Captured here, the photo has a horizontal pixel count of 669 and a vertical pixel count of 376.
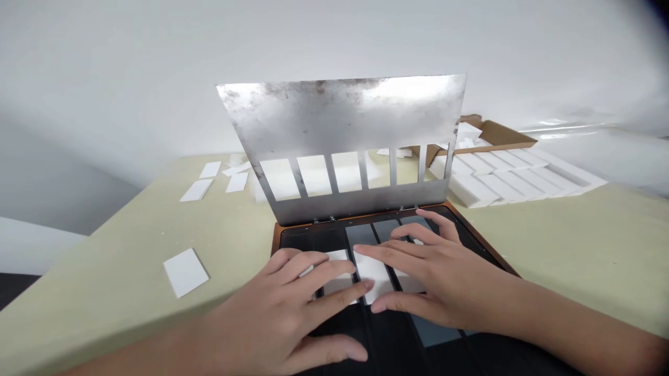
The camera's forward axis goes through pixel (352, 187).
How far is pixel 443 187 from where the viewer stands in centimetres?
27.9

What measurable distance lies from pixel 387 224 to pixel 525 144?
0.412 meters

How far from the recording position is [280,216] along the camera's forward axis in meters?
0.250

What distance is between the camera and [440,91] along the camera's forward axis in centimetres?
20.6

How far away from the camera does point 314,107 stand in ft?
0.619

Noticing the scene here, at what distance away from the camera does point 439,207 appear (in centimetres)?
29.6

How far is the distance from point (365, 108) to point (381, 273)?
27.4 centimetres

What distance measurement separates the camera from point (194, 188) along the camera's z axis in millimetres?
361

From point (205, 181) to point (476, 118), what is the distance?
0.736 meters

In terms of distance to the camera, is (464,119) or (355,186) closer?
(355,186)

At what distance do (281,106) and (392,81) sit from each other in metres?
0.131

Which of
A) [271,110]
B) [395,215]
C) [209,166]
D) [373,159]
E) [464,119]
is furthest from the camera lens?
[464,119]

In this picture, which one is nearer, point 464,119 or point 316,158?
point 316,158

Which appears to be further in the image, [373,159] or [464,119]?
[464,119]

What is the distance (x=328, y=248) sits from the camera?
238 mm

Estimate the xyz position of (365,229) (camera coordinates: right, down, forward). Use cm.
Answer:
(2.1, 8.9, 26.2)

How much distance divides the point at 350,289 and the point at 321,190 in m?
0.161

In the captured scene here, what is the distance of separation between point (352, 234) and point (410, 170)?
159 millimetres

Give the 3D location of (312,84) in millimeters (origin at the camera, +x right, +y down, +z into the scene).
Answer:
(-43, -148, 179)

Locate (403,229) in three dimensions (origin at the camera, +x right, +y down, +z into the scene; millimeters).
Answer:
(62, 69, 204)

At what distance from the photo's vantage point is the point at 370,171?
24.1 centimetres

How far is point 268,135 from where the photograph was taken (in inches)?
7.66

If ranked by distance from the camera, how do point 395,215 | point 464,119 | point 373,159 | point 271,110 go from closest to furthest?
point 271,110, point 373,159, point 395,215, point 464,119
